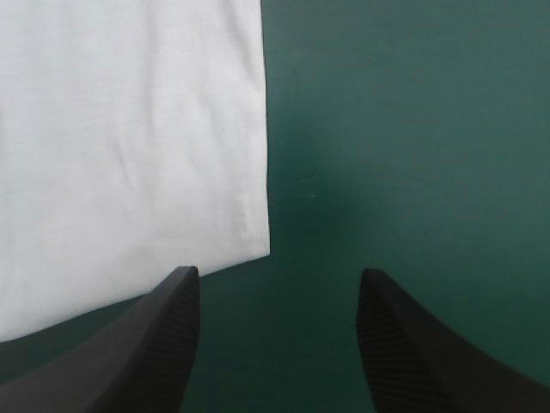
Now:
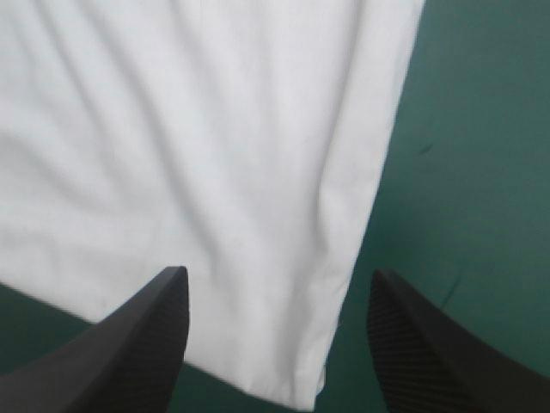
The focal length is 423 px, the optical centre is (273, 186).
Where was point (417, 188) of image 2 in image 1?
[304, 230]
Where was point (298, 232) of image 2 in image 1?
hidden
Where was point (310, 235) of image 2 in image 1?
hidden
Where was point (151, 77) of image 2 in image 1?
out of view
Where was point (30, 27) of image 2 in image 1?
out of view
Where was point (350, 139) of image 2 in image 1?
[226, 191]
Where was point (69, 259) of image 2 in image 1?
out of view
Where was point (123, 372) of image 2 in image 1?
on the gripper
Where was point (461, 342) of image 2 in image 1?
on the gripper
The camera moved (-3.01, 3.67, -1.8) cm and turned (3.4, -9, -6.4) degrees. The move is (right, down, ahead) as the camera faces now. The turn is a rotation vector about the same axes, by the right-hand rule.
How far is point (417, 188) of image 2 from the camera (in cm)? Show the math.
Match in image 1: (304, 230)
Lens distortion: small
Corrected for the turn = (304, 230) rotated by (-3.4, 9, 6.4) degrees = (366, 264)
Shift in y = 264 - 188 = 76 px
Pixels from centre = 264 - 186 = 78 px
Depth = (focal length * move down - pixels from centre * move ahead) / shift = (423 * 3.67 - 78 * (-1.8)) / 76 = (1552.41 - (-140.4)) / 76 = 1692.81 / 76 = 22.3 cm
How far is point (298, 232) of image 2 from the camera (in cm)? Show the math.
Match in image 1: hidden, so can't triangulate
Estimated depth: about 23.3 cm
